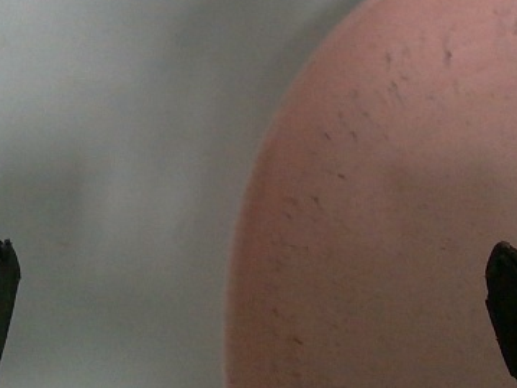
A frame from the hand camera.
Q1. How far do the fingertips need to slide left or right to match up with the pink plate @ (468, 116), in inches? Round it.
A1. Right by 3 in.

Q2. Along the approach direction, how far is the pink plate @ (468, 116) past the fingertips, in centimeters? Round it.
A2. 7 cm.

